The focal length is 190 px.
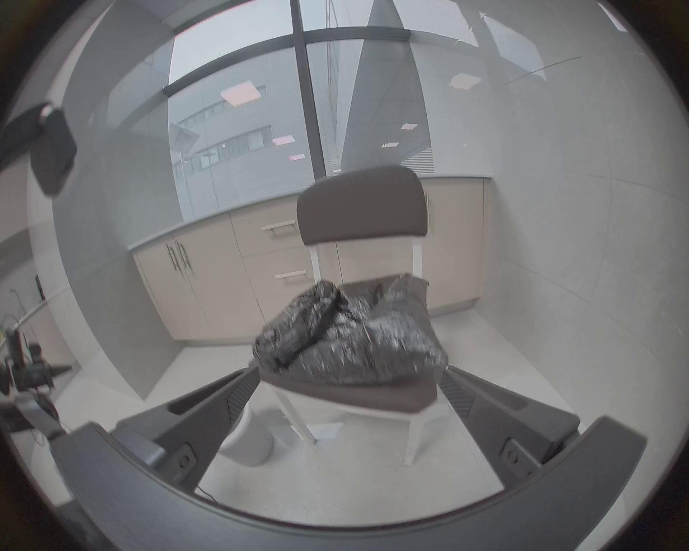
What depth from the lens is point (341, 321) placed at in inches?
16.34

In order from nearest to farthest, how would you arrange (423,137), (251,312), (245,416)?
(245,416) → (251,312) → (423,137)

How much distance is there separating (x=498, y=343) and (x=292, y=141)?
66.56 inches

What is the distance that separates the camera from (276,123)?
0.978 m

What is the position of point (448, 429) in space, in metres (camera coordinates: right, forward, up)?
(0.365, 0.469, -0.534)

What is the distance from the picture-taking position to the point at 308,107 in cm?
91.0

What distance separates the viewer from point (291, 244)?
79.1 cm

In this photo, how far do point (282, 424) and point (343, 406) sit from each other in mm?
538

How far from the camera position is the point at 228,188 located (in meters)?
1.138

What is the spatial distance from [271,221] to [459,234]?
876 mm

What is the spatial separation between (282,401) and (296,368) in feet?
0.756

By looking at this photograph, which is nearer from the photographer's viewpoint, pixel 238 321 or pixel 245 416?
pixel 245 416

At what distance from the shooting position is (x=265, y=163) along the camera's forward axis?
3.573 ft

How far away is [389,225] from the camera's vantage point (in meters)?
0.491

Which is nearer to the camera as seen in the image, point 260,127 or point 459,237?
point 459,237

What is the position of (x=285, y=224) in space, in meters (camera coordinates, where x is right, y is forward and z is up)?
(-0.239, 0.739, 0.212)

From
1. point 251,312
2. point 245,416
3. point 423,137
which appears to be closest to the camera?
point 245,416

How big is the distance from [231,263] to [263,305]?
0.267 m

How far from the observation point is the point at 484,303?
36.06 inches

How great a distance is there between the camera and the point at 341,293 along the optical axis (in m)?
0.494

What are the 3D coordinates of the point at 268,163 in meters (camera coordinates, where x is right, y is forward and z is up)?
(-0.508, 1.093, 0.757)

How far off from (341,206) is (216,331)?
1027 millimetres

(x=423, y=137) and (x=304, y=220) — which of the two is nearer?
(x=304, y=220)
